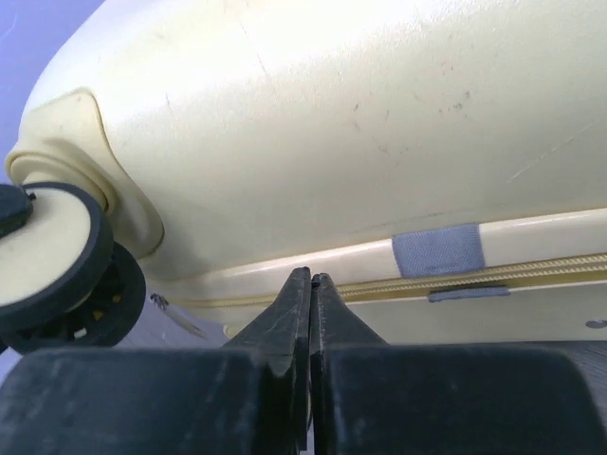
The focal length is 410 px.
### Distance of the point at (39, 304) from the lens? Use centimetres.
12.9 centimetres from the camera.

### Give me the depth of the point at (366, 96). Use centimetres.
It's about 12.1 centimetres away.

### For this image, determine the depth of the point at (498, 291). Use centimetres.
Roughly 15.4 centimetres.

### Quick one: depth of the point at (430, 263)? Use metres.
Approximately 0.153 metres.

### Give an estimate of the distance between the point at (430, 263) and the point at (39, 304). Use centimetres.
13.2 centimetres or so.

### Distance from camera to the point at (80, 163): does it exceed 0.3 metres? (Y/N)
N.

